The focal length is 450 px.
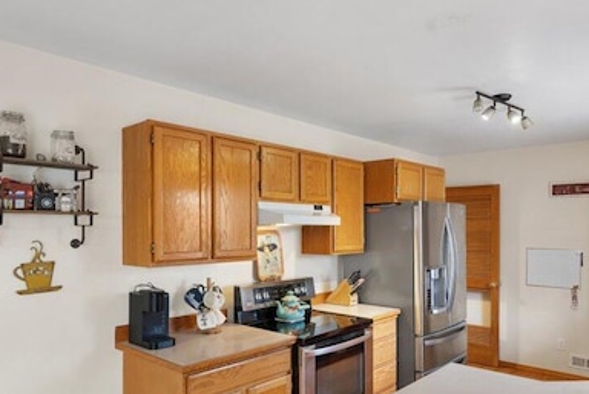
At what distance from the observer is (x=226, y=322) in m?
3.01

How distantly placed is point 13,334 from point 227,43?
1.72m

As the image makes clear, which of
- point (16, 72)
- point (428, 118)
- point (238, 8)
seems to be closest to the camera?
point (238, 8)

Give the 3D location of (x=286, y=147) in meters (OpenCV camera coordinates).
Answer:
(-0.06, -0.33, 3.16)

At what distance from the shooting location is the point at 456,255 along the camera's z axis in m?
4.02

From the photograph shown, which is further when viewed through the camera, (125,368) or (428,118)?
(428,118)

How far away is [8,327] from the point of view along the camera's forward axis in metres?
2.11

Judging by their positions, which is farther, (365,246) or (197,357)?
(365,246)

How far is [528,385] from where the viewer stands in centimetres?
173

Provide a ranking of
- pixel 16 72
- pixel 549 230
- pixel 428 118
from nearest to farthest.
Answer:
pixel 16 72
pixel 428 118
pixel 549 230

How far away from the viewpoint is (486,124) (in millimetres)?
3861

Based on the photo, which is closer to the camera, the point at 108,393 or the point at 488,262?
the point at 108,393

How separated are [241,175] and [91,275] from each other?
3.38 feet

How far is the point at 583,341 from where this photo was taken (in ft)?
14.0

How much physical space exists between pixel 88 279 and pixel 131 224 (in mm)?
367

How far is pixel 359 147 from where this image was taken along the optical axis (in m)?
4.31

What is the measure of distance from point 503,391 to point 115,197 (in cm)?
214

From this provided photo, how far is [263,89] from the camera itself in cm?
290

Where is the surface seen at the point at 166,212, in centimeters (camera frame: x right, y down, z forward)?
(-68, 9, 242)

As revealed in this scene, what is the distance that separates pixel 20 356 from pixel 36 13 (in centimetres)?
155

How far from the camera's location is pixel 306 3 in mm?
1843

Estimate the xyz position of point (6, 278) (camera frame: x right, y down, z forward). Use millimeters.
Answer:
(-1360, 391, 2128)

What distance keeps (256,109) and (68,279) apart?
1.73 m
